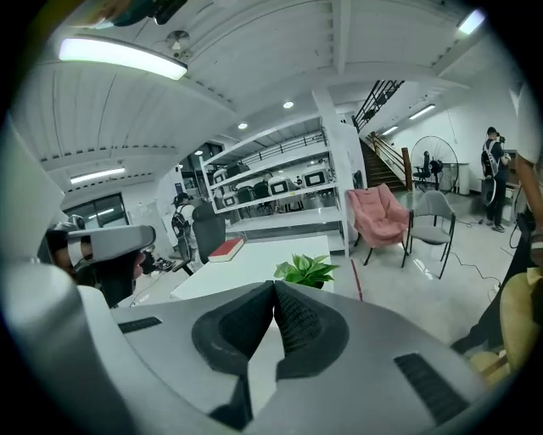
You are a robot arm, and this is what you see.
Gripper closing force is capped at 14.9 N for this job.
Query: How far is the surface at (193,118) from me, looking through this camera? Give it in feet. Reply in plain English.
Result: It's 6.1ft away.
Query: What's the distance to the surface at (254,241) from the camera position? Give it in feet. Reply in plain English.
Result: I'd estimate 8.7ft.
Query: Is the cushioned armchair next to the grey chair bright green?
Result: No, it's pink.
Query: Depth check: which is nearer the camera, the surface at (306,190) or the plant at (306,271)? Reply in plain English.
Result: Should be the plant at (306,271).
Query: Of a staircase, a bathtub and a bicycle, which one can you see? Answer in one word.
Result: Staircase
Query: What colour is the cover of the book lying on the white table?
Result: Red
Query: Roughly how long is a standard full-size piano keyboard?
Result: About 1.2 metres
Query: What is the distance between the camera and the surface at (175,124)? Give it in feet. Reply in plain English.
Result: Roughly 5.8ft.
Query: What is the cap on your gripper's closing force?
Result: 14.9 N
